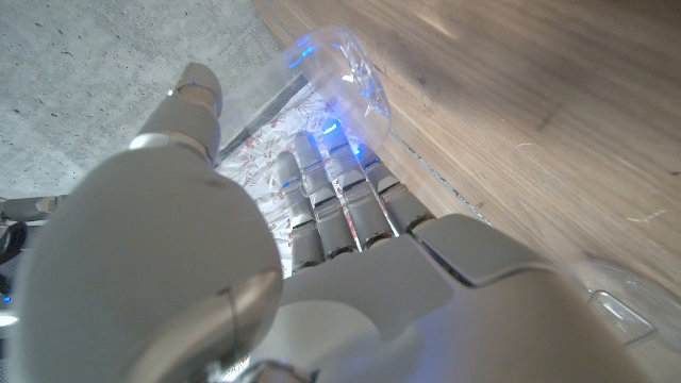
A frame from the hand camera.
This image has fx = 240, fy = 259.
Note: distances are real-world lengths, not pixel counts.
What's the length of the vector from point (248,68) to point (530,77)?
Roughly 85.0cm in a straight line.
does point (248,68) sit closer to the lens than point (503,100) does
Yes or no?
no
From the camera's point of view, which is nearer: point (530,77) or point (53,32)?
Point (530,77) is closer to the camera.
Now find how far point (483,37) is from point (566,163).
Best guess: 7.6cm.
